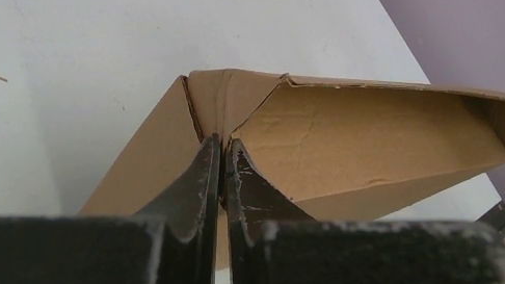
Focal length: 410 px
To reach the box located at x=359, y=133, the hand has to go right.
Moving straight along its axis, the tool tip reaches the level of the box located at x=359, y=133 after 1.9 inches.
